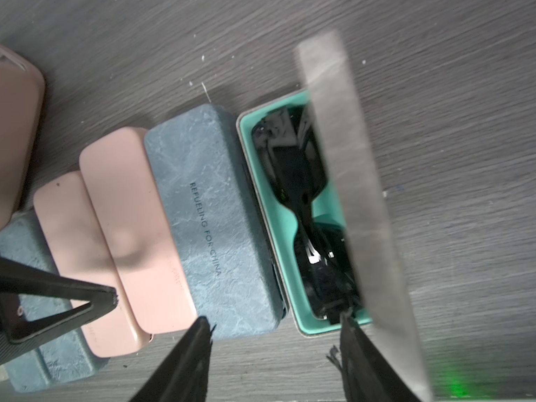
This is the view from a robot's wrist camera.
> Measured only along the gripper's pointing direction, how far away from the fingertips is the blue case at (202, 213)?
About 3.2 in
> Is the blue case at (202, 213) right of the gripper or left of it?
Left
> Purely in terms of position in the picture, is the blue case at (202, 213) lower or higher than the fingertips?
Higher
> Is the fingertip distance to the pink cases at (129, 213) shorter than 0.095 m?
No
